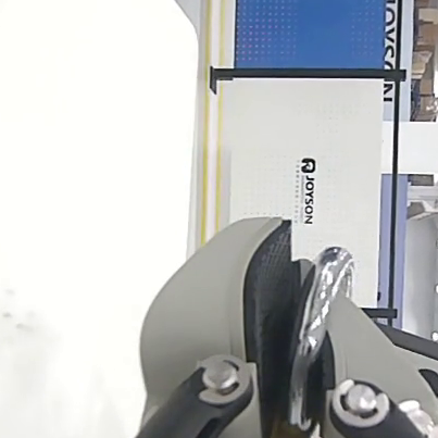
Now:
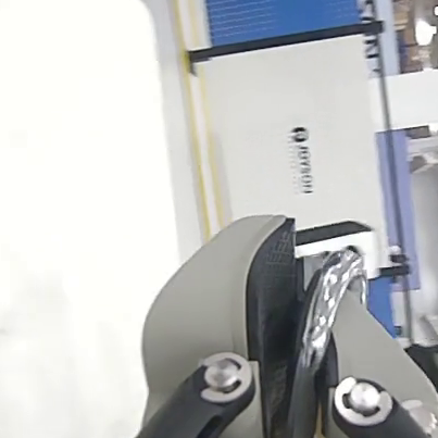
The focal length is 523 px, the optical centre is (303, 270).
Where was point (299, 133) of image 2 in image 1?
[307, 163]
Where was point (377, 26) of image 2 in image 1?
[398, 73]
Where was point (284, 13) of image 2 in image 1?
[310, 47]
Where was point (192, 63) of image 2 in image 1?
[214, 81]
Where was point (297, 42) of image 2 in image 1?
[319, 77]
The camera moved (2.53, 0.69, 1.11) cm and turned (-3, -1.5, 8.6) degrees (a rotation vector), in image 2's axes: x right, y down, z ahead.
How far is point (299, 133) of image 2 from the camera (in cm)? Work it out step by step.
In image 1: (307, 163)
Lens distortion: small
Corrected for the turn = (307, 163) rotated by (3, 1.5, -8.6) degrees = (302, 134)
Parallax in x = 302 - 299 = 3 px, too small to triangulate
Depth: about 313.6 cm
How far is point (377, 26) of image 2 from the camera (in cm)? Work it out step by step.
In image 1: (398, 73)
Lens distortion: small
Corrected for the turn = (398, 73) rotated by (3, 1.5, -8.6) degrees = (381, 27)
Parallax in x = 381 - 377 = 4 px, too small to triangulate
Depth: about 300.7 cm
